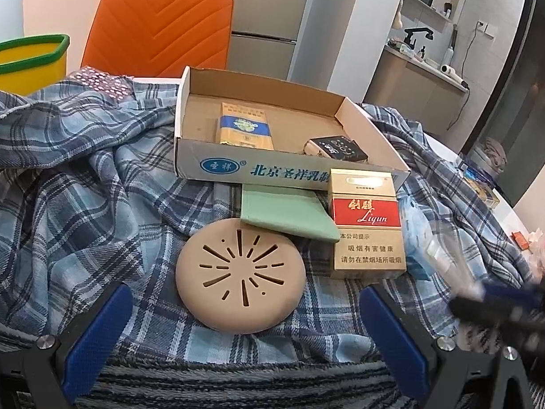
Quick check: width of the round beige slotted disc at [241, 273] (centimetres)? 7.9 cm, roughly.
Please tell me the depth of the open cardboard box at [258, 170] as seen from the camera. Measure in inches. About 8.8 in from the camera.
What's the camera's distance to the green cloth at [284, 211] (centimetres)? Close to 19.2 cm.
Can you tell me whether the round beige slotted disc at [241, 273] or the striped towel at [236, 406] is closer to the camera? I'd say the striped towel.
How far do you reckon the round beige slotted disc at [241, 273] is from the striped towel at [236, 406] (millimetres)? roughly 84 mm
